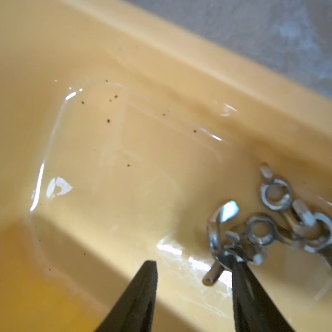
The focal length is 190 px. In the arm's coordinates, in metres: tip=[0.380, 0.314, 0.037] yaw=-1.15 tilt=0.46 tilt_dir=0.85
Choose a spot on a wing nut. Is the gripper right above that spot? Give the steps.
Wing nut: at (214, 237)
Spot straight below the gripper: (202, 254)
Error right in the picture: about 0.007 m
Error up in the picture: about 0.013 m
Picture right, in the arm's axes = (cos(yaw), sin(yaw)) = (cos(-1.15), sin(-1.15)) = (0.408, -0.913)
Picture up, in the arm's axes = (-sin(yaw), cos(yaw)) = (0.913, 0.408)
Move = error right * picture right + error up * picture up = 0.007 * (0.408, -0.913) + 0.013 * (0.913, 0.408) = (0.015, -0.001) m
Goal = tip + move = (0.380, 0.314) + (0.015, -0.001) = (0.395, 0.313) m
Distance to move = sqrt(0.015^2 + (-0.001)^2) = 0.015 m
Lined up (within 0.02 m)? 0.015 < 0.02, so yes
